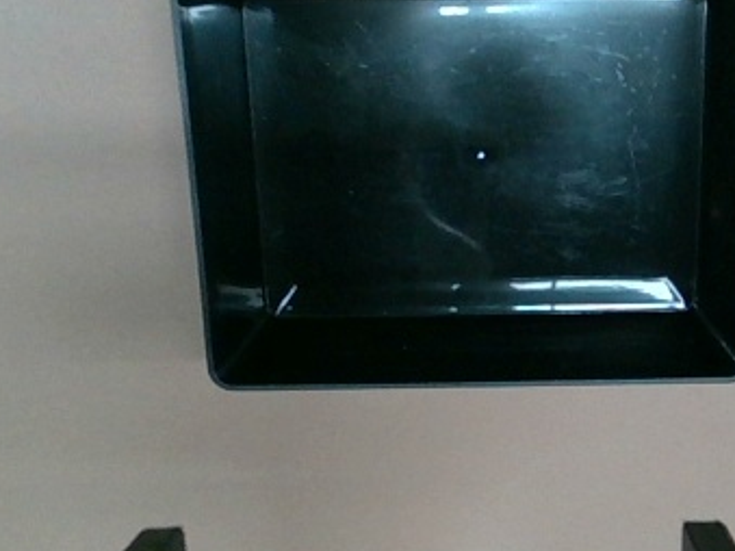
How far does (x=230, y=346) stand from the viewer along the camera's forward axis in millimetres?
532

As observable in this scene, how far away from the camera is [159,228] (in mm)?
605

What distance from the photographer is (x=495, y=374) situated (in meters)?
0.501

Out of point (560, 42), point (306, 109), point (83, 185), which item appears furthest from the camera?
point (83, 185)

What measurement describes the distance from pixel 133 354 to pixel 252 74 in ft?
0.721

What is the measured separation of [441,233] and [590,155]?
114mm

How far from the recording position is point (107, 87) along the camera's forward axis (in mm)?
582

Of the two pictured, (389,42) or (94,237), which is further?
(94,237)

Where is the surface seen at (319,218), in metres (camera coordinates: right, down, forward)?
(-0.031, -0.040, 0.585)

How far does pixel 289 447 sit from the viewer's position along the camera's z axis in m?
0.635

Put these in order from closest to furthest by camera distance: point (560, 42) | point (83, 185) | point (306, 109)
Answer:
point (560, 42)
point (306, 109)
point (83, 185)

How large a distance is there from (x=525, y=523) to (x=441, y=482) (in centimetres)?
7.1

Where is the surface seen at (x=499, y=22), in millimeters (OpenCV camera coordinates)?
(85, -163, 529)

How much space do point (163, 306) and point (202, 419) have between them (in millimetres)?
88

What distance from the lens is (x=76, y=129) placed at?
593 mm

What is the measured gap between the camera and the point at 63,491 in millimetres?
671

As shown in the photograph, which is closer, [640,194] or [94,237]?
[640,194]

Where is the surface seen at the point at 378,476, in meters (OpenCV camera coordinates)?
(0.010, 0.147, 0.631)

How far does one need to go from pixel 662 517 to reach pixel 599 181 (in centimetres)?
25.8

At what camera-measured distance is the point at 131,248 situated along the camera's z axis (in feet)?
2.005

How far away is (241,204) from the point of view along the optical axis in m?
0.556

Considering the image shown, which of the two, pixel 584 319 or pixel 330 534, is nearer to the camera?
pixel 584 319

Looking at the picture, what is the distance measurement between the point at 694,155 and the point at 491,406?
0.228m
